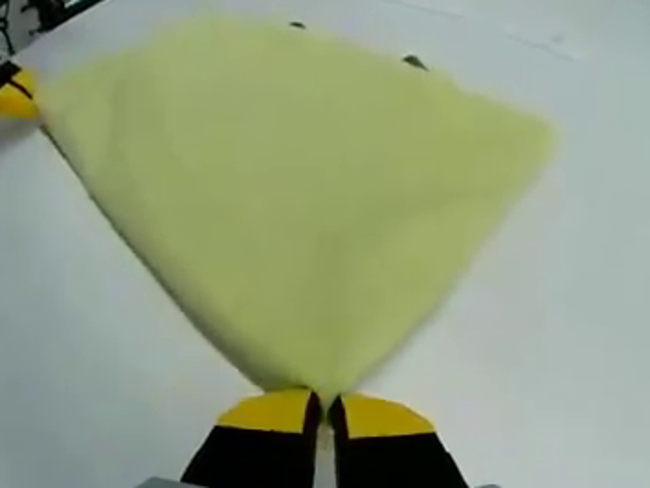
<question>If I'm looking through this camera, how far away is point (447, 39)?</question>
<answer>28.5 cm.</answer>
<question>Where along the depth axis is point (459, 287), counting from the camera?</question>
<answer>15.4 cm.</answer>
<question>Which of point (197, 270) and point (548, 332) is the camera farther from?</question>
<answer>Point (197, 270).</answer>
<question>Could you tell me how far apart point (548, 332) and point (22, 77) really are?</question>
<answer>43.4 cm.</answer>
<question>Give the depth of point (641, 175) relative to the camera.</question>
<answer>18.2 cm.</answer>
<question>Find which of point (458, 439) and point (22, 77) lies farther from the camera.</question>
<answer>Point (22, 77).</answer>
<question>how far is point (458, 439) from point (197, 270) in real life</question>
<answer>12.4 cm.</answer>
